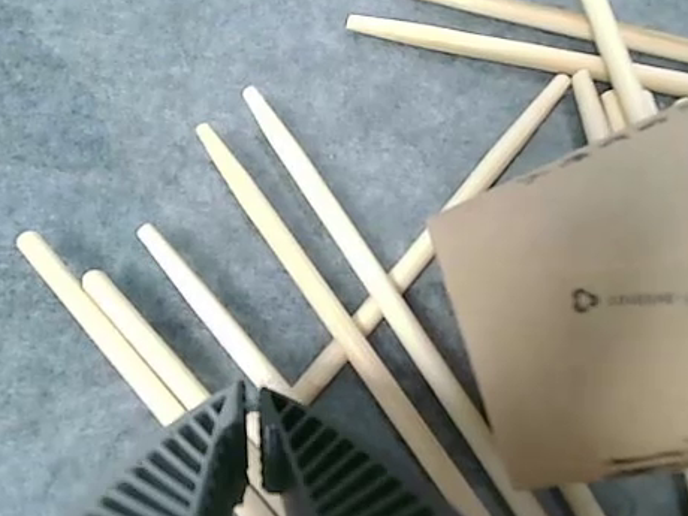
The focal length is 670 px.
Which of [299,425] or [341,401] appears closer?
[299,425]

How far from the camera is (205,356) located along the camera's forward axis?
0.143m

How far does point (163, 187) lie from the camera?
152 millimetres

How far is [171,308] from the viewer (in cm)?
14.5

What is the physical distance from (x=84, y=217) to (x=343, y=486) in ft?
0.291

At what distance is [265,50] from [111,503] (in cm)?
10.9

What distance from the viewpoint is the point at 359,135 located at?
0.513 feet

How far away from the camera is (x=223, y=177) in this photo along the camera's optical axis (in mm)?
152

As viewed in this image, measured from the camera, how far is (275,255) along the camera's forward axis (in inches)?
5.82

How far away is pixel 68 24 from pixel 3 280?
2.48 inches

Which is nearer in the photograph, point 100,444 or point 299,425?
point 299,425

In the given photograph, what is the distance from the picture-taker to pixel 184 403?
13.6 cm

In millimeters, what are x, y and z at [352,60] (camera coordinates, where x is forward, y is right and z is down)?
(161, 2, -46)

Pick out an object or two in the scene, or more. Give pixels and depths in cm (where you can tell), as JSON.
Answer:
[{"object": "single chopstick", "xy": [207, 308], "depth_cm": 14.1}, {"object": "nearby cup", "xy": [618, 277]}]

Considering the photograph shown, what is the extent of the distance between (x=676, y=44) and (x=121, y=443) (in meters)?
0.152

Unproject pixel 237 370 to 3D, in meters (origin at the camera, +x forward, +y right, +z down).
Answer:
(0.142, -0.023, 0.024)

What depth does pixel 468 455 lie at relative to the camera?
142 mm

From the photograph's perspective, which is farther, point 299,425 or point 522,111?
point 522,111
